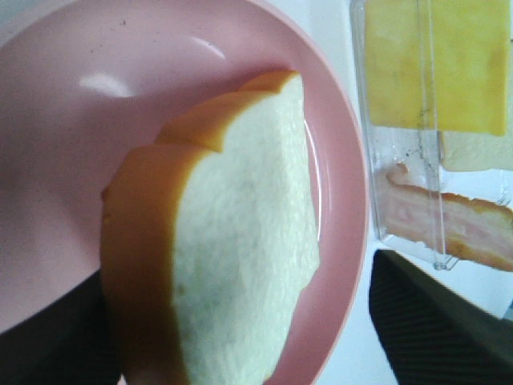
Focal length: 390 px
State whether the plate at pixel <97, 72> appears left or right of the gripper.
Left.

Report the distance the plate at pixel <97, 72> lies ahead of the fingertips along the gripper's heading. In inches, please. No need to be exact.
Approx. 2 inches.

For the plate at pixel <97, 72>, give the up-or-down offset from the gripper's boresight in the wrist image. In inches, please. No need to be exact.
Up: 2 inches.

